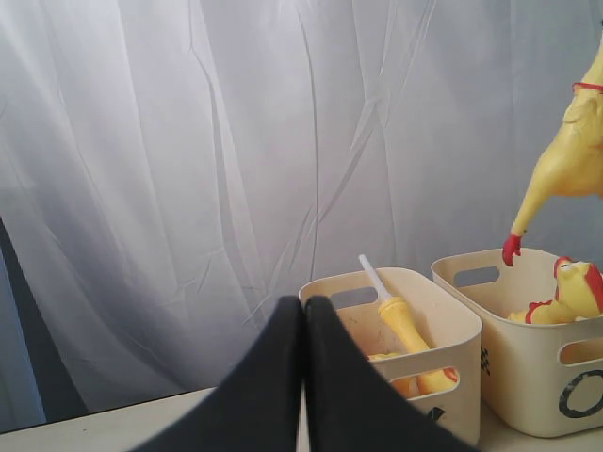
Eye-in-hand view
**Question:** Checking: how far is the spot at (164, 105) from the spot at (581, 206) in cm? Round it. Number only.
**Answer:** 81

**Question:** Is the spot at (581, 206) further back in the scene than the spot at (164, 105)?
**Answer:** Yep.

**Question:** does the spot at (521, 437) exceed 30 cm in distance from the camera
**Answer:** Yep.

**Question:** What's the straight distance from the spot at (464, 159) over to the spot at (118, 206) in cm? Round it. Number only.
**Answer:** 63

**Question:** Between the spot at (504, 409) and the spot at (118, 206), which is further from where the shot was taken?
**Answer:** spot at (118, 206)

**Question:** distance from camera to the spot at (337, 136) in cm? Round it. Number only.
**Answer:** 83

